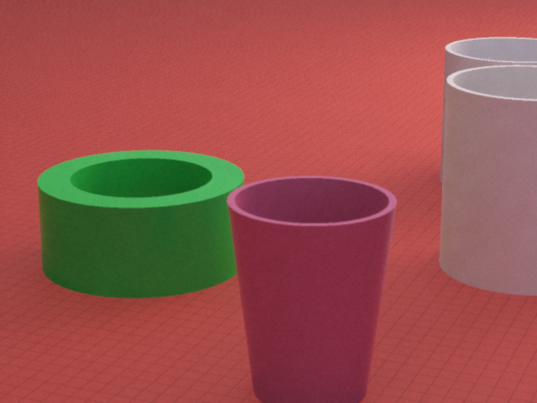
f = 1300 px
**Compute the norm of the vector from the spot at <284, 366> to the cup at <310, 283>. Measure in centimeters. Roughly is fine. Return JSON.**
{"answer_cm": 4}

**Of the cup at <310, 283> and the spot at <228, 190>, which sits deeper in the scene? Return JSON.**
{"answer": "spot at <228, 190>"}

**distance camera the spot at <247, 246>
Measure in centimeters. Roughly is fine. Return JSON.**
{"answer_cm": 51}

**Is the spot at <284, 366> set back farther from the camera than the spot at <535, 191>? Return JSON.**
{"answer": false}

